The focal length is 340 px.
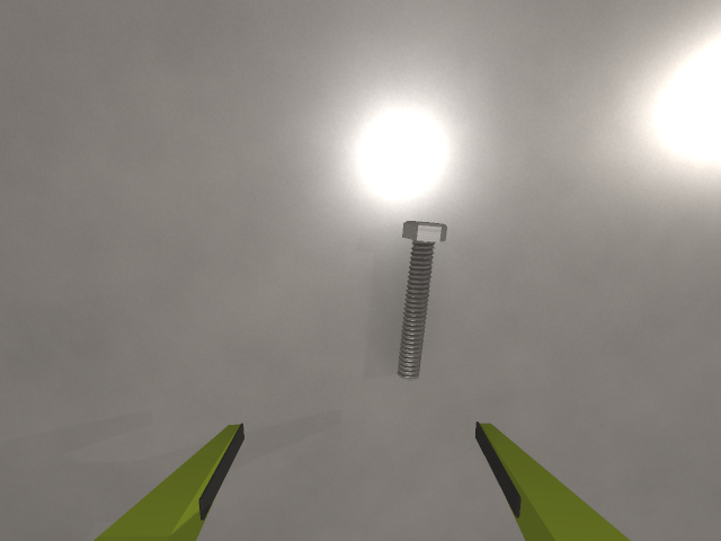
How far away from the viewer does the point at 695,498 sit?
142 mm

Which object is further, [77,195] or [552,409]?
[552,409]

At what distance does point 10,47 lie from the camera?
4.06 inches

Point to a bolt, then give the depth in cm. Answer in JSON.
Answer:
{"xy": [417, 293], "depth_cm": 11.2}

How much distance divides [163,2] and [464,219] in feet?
0.374

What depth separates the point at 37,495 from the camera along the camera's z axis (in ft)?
0.434

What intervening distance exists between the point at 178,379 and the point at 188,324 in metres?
0.022

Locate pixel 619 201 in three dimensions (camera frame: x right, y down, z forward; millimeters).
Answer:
(89, -24, 117)

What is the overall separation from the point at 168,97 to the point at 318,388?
0.359ft

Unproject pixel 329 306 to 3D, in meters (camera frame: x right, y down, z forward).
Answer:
(-0.011, 0.013, 0.121)

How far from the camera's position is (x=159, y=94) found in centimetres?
10.7

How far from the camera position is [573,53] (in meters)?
0.108

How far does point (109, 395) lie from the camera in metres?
0.125

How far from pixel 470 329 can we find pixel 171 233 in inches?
4.31

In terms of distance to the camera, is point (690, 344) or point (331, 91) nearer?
point (331, 91)

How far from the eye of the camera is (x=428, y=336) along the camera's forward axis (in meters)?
0.125

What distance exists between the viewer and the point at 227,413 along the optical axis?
0.128 metres
